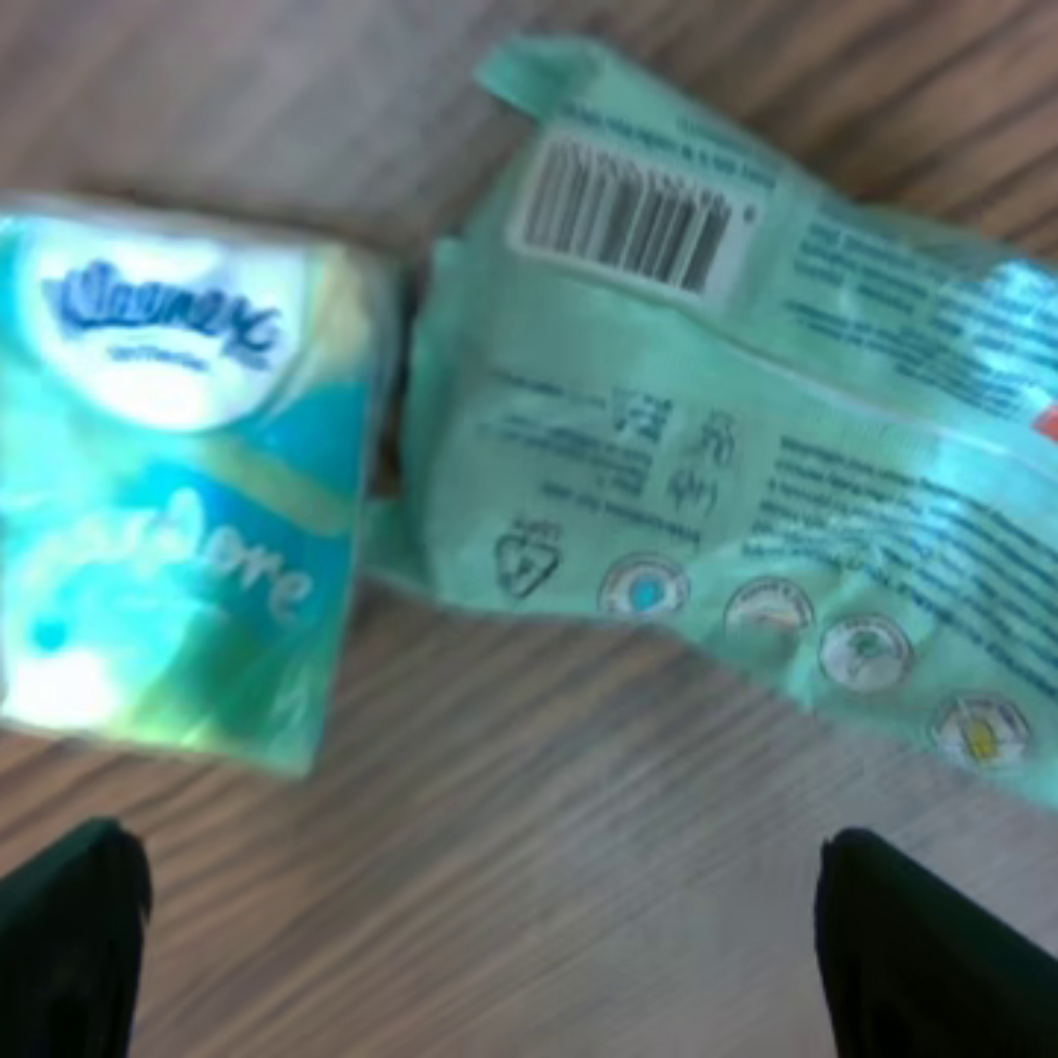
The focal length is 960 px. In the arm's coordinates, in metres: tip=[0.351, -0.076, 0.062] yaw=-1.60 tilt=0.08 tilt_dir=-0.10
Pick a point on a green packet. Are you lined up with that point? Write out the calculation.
Green packet: pixel (800, 436)
Where the gripper would land: (502, 593)
Offset right in the image ≈ 0.040 m
Offset up in the image ≈ 0.033 m
Image right, in the arm's axes = (cos(yaw), sin(yaw)) = (cos(-1.60), sin(-1.60)) = (-0.029, -1.000)
Image up, in the arm's axes = (-sin(yaw), cos(yaw)) = (1.000, -0.029)
Move = offset right × image right + offset up × image up = 0.040 × (-0.029, -1.000) + 0.033 × (1.000, -0.029) = (0.032, -0.041) m
Goal = tip + move = (0.351, -0.076) + (0.032, -0.041) = (0.383, -0.117) m
Distance to move = √(0.032² + (-0.041)²) = 0.052 m
Lined up (within 0.02 m)? 0.052 ≥ 0.02, so no
